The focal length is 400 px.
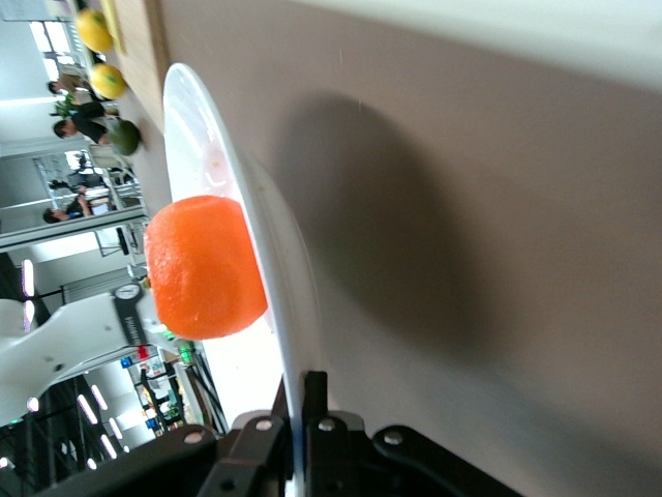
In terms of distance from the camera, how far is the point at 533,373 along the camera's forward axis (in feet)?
0.454

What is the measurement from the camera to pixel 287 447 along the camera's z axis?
4.68 inches

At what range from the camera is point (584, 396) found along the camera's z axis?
12.3 centimetres

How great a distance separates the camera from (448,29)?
0.419 ft

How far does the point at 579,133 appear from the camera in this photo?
0.103 metres

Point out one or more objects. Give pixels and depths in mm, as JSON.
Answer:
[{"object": "plate", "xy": [264, 260], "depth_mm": 119}]

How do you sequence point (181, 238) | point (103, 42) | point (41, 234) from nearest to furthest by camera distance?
1. point (181, 238)
2. point (103, 42)
3. point (41, 234)

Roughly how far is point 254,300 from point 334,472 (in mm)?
97

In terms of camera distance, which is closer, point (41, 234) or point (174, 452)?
point (174, 452)

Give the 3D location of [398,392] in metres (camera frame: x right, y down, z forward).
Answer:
(0.036, 0.079, 0.222)

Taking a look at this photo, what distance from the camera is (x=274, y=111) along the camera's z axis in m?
0.259

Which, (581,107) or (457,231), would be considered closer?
(581,107)

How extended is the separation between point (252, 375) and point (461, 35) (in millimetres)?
203

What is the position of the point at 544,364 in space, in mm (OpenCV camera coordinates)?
(71, 39, 133)

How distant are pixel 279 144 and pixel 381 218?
0.109 m

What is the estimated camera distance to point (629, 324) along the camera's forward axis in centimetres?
10.6

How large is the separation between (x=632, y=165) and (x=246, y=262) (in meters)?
0.136

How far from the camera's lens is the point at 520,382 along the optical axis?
144 mm
